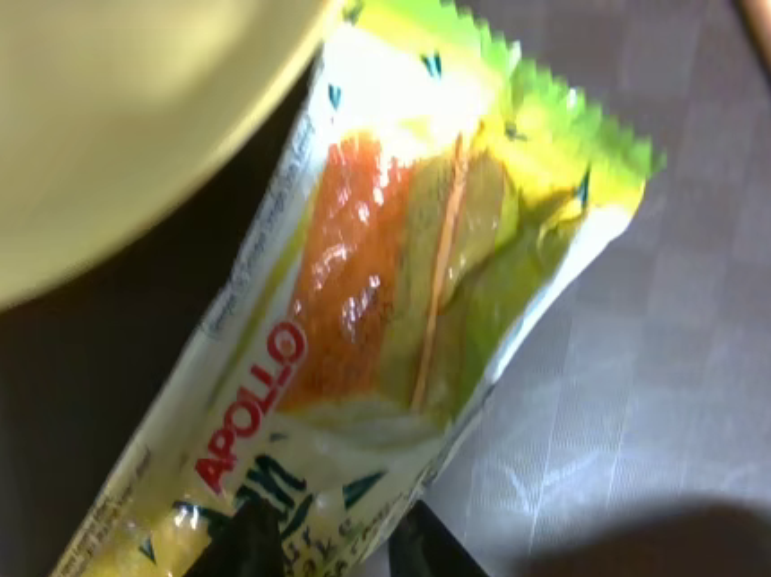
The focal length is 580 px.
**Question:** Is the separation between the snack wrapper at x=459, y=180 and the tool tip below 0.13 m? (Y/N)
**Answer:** Y.

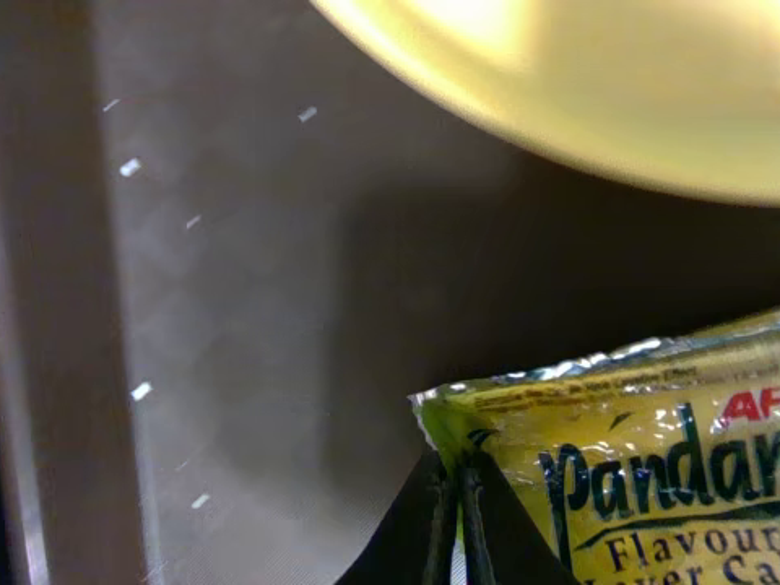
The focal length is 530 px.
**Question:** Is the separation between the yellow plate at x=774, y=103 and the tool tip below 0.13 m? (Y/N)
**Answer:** Y.

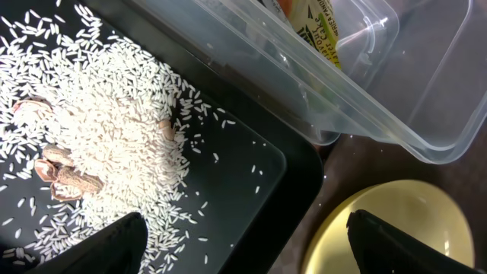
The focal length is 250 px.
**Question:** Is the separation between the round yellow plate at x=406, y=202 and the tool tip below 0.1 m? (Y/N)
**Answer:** N.

